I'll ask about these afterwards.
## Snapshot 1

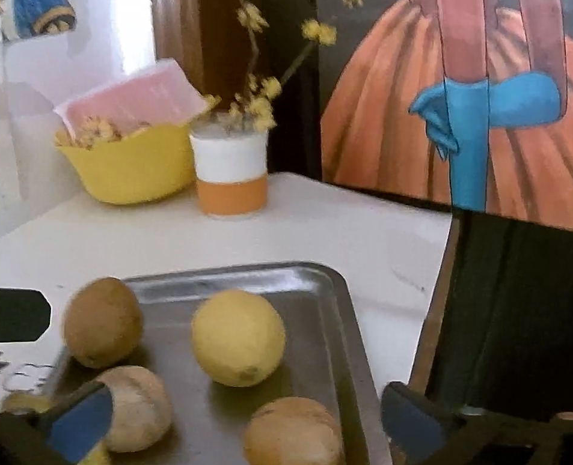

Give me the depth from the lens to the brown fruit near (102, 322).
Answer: around 269 mm
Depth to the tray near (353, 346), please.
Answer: around 271 mm
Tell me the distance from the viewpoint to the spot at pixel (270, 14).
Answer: around 742 mm
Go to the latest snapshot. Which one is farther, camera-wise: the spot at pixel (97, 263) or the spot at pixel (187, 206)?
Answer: the spot at pixel (187, 206)
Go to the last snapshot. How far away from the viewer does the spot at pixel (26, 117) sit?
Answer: around 496 mm
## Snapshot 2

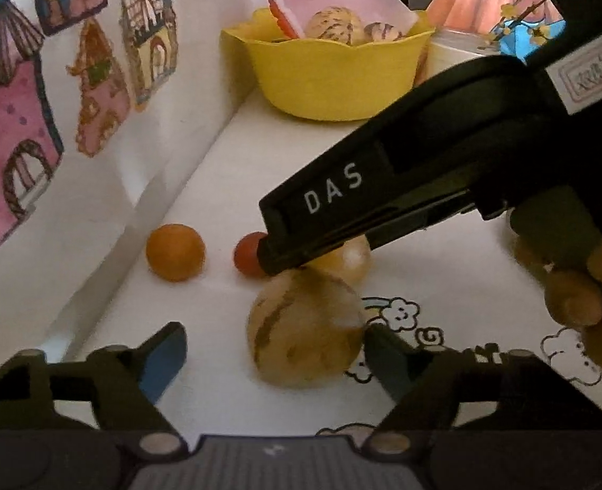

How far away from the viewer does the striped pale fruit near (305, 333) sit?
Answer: around 142 mm
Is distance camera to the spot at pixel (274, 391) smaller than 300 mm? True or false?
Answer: true
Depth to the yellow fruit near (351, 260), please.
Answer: around 188 mm
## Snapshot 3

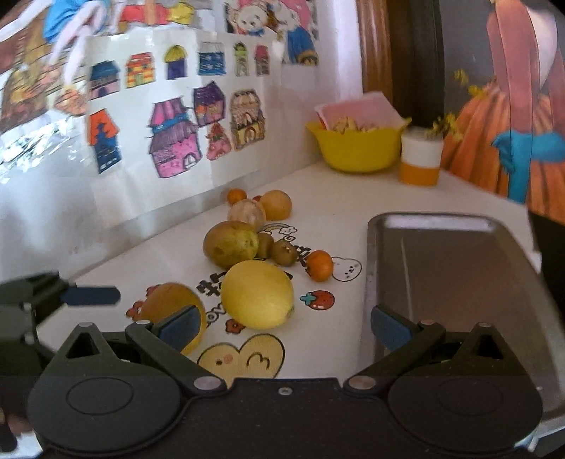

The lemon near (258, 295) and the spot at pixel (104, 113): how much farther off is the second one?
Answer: around 53 mm
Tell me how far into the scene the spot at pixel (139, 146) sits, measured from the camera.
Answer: around 303 mm
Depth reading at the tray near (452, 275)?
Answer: around 244 mm
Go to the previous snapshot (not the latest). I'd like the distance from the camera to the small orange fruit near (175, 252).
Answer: around 195 mm
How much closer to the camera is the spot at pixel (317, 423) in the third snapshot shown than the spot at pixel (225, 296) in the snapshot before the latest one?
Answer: 158 mm
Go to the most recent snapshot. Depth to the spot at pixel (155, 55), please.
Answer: around 258 mm
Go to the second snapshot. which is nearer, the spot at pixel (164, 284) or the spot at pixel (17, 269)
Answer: the spot at pixel (17, 269)
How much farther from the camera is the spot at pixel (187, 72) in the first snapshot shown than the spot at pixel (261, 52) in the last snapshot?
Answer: 214 mm
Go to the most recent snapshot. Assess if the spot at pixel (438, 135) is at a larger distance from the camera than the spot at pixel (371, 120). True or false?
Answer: false
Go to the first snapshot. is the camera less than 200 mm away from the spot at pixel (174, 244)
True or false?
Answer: false
